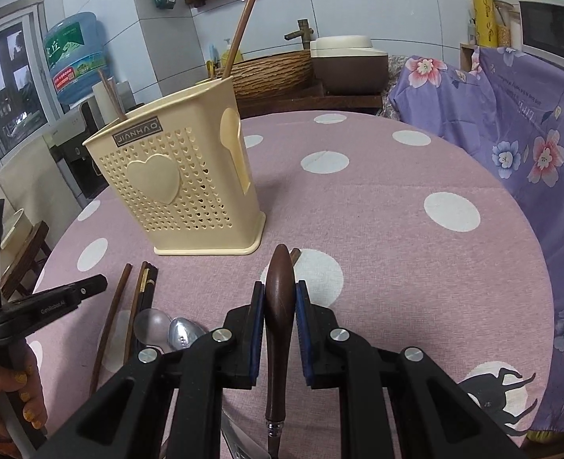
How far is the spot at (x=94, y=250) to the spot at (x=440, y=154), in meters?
Close to 0.559 meters.
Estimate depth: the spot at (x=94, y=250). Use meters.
Around 0.296 meters.
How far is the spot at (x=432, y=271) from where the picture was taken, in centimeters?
The spot at (x=432, y=271) sits about 17.8 centimeters away.
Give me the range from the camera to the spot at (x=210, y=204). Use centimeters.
19.8 centimeters.
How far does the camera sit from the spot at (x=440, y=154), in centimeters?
I'd say 30.9 centimeters.
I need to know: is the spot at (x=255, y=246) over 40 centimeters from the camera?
no
